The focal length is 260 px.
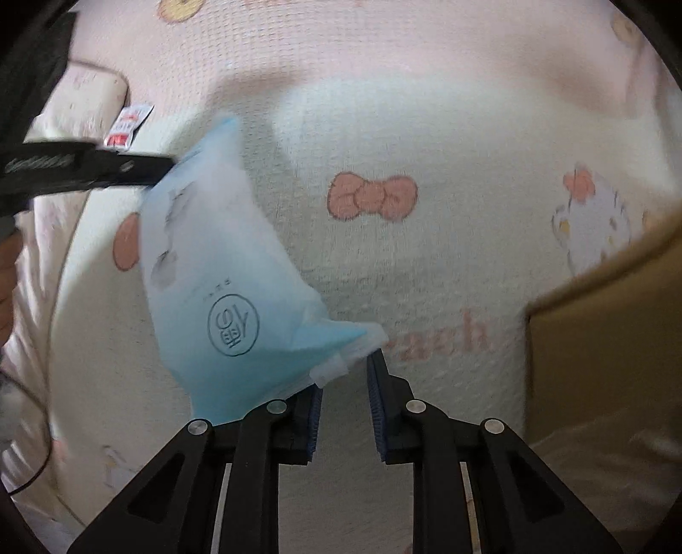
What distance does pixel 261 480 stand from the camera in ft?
0.157

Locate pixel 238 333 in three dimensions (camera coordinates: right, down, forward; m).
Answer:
(-0.036, 0.017, 0.087)

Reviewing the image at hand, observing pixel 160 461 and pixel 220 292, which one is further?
pixel 220 292

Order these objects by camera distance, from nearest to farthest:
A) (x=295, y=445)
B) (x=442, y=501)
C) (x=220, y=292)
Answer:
(x=442, y=501)
(x=295, y=445)
(x=220, y=292)

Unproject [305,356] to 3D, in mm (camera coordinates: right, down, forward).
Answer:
(-12, 23, 85)

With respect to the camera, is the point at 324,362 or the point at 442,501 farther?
the point at 324,362

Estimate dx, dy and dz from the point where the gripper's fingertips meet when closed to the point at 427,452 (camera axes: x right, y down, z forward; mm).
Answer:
(22, 7, -74)

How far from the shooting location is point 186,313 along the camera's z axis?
9.4 centimetres

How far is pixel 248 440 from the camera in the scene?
0.202ft

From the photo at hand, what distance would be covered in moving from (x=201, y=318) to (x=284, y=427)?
5.2 centimetres

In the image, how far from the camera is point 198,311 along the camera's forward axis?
0.302 ft

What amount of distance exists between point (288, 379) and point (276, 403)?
12 mm

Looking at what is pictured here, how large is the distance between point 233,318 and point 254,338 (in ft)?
0.036

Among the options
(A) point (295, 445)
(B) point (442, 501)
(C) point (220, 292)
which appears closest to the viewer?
(B) point (442, 501)

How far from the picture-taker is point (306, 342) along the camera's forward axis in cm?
8.6

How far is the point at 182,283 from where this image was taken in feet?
0.319

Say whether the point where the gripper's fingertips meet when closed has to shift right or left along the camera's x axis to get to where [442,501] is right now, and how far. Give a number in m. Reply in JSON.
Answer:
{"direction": "right", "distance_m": 0.022}

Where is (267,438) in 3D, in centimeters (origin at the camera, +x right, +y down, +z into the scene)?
(-2.1, 4.3, 6.3)

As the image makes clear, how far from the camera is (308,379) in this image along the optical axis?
0.087 metres

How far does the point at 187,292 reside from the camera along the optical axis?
95mm

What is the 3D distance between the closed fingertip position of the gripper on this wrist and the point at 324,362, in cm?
4.5

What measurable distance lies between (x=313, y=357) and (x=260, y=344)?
0.019 m

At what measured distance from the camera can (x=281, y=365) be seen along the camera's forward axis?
0.087 metres
